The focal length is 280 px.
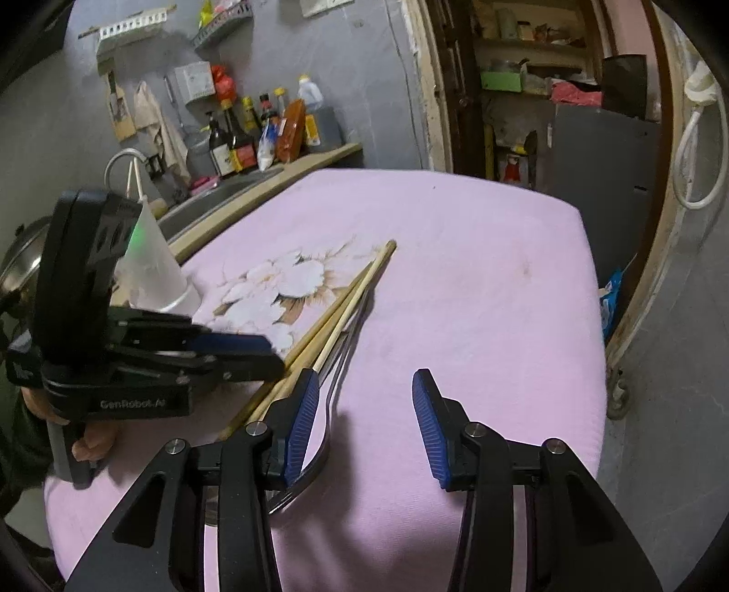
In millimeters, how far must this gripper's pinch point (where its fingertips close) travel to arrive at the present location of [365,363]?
42

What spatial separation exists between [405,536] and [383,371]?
3.79 inches

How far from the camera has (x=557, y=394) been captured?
0.399ft

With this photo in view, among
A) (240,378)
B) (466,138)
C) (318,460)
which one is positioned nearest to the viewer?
(318,460)

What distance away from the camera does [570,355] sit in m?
0.14

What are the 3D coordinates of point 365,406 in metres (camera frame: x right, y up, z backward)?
(0.002, -0.057, -0.148)

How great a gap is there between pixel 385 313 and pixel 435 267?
0.211 feet

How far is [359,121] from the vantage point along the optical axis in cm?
69.6

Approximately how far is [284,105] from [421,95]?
0.46 metres

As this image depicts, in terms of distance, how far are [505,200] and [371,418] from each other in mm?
300

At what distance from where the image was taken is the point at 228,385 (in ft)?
0.58

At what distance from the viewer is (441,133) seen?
0.63 m

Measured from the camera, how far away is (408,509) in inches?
4.01

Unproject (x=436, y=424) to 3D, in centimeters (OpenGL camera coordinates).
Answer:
(2.5, -4.0, -8.5)

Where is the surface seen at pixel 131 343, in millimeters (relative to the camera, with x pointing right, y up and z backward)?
(-151, -26, -136)

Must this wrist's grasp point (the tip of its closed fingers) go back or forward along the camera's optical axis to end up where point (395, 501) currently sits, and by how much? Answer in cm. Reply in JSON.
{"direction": "back", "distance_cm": 2.3}

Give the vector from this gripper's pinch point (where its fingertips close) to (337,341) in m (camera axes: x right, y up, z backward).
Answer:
(-0.017, 0.011, -0.061)

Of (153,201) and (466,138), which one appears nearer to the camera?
(153,201)

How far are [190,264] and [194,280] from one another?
0.06 metres

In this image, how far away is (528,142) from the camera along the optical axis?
1175 millimetres

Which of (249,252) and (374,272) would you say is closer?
(374,272)

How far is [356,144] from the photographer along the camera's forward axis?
2.423 feet

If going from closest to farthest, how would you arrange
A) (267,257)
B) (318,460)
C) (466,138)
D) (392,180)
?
(318,460) < (267,257) < (392,180) < (466,138)

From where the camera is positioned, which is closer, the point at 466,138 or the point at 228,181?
the point at 228,181

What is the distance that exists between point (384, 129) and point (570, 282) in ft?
2.29

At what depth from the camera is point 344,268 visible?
0.829 feet

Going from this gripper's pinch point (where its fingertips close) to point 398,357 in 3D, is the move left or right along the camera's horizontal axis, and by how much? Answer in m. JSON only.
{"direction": "right", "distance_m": 0.021}
